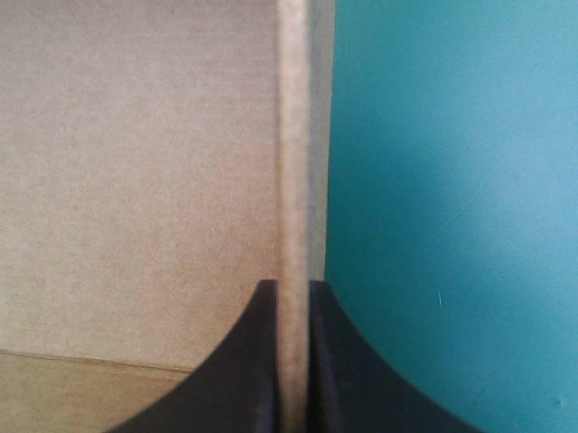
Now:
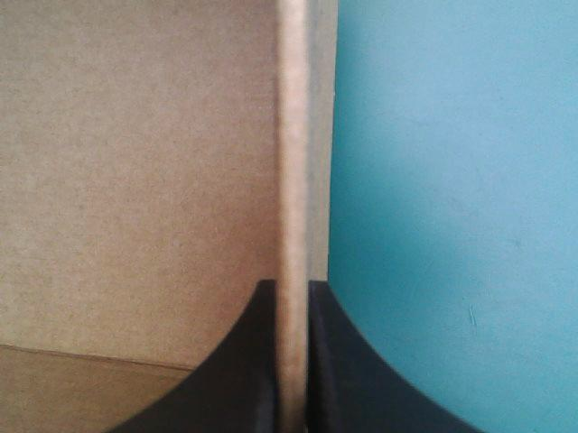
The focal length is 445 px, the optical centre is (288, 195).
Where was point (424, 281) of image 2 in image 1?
[405, 272]
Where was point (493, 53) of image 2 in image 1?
[462, 119]
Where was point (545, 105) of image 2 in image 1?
[496, 153]
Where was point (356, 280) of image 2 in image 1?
[359, 267]
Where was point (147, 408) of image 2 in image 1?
on the gripper
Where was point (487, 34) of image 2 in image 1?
[458, 106]
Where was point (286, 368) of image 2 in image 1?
moved
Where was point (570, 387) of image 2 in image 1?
[508, 360]
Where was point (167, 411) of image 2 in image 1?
on the gripper
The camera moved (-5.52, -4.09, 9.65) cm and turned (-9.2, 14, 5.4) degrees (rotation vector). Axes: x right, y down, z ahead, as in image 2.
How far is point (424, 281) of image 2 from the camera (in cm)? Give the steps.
Same point in image 1: (405, 272)
Lens distortion: small
Corrected for the turn = (405, 272) rotated by (9.2, -14, -5.4) degrees = (296, 192)
Disparity in x = 296 - 424 = -128 px
Pixels from centre = 296 - 288 = 8 px
Depth = (focal length × move right - pixels from centre × move ahead) / disparity = (445 × (-5.52) - 8 × 9.65) / (-128) = (-2456.4 - 77.2) / (-128) = -2533.6 / (-128) = 19.8 cm
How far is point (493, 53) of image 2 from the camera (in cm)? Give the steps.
Same point in image 1: (462, 119)
Lens distortion: small
Corrected for the turn = (462, 119) rotated by (9.2, -14, -5.4) degrees = (339, 39)
Disparity in x = 339 - 493 = -154 px
Pixels from centre = 339 - 288 = 51 px
Depth = (focal length × move right - pixels from centre × move ahead) / disparity = (445 × (-5.52) - 51 × 9.65) / (-154) = (-2456.4 - 492.15) / (-154) = -2948.55 / (-154) = 19.1 cm
